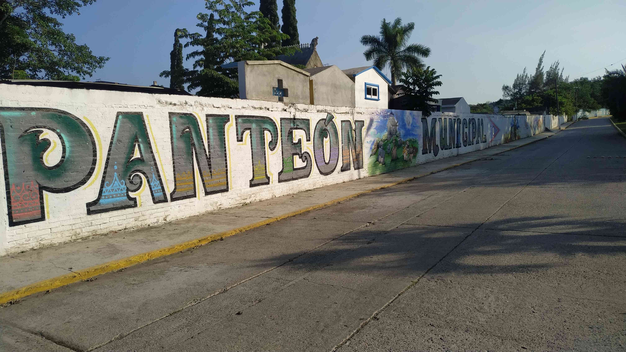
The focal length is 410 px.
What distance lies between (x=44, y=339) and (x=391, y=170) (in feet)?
49.6

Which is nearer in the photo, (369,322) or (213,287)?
(369,322)

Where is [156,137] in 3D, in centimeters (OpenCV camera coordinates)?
(-312, -77, 816)

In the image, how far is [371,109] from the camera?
15914 millimetres

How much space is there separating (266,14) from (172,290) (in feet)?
131

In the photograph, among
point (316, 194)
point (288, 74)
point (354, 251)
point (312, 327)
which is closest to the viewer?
point (312, 327)

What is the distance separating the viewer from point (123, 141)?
25.0ft

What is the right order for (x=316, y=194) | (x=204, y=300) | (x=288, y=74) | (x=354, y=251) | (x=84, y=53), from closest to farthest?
1. (x=204, y=300)
2. (x=354, y=251)
3. (x=316, y=194)
4. (x=288, y=74)
5. (x=84, y=53)

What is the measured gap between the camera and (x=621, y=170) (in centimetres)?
1320

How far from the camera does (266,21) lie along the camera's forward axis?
100ft

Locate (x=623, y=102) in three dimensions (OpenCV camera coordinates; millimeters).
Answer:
(24717, -5820, 32406)

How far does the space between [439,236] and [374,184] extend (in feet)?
23.6

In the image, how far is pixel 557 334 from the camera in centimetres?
335

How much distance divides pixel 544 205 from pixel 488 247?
369cm

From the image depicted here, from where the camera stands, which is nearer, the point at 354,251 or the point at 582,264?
the point at 582,264

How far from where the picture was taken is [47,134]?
6.66 m

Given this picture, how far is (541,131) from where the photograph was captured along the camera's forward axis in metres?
55.6

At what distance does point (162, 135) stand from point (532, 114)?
7716cm

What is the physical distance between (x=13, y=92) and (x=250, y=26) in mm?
24720

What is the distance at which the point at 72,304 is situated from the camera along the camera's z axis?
4613mm

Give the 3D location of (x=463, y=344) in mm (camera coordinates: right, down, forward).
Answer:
(1210, 1355, 3275)

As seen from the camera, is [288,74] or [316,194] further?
[288,74]

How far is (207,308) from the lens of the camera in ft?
14.0
